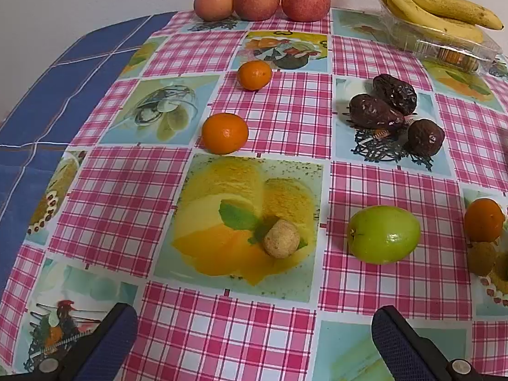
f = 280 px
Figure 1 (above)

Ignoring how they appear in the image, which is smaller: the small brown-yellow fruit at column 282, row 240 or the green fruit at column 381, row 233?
small brown-yellow fruit
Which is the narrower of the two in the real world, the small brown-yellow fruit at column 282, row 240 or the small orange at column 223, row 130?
small brown-yellow fruit
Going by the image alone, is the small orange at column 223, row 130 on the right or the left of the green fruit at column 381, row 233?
left
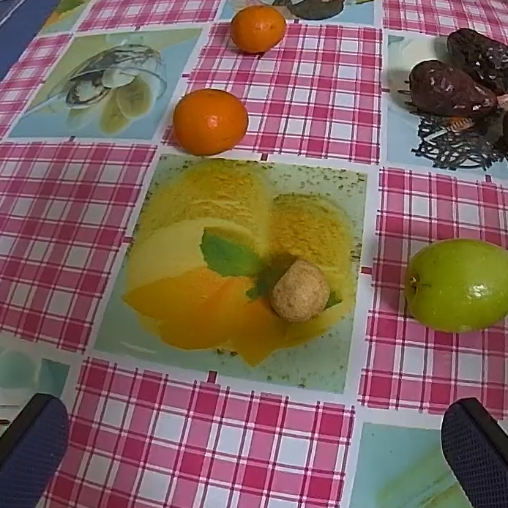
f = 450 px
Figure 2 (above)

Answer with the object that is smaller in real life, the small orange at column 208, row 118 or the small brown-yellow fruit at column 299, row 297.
small brown-yellow fruit
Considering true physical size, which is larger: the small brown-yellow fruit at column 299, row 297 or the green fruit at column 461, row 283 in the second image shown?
green fruit
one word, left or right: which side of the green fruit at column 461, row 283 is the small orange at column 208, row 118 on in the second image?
left
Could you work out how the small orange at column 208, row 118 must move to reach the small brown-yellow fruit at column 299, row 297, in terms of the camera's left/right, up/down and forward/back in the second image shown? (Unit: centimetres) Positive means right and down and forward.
(+4.1, +8.6, -3.3)
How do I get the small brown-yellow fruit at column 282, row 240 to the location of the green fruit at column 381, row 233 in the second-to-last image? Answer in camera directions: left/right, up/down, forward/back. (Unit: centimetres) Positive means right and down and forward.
(+5.9, -0.5, -2.4)
